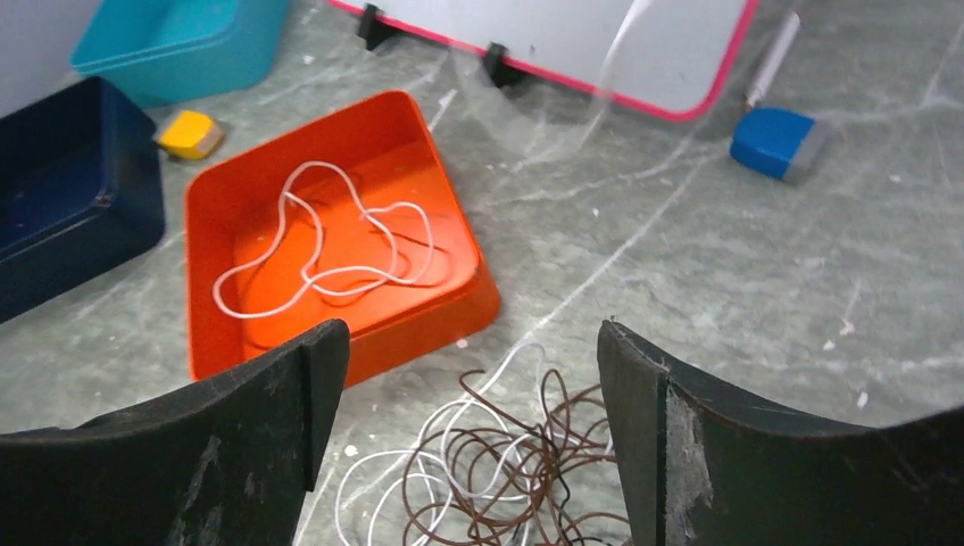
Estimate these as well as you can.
If this image were spun half a turn, would the gripper appear right of the blue eraser @ 778,137?
Yes
Measuring in pixels up from the bottom edge of the photo, is the marker @ 781,44 at a lesser height than the blue eraser @ 778,137?
No
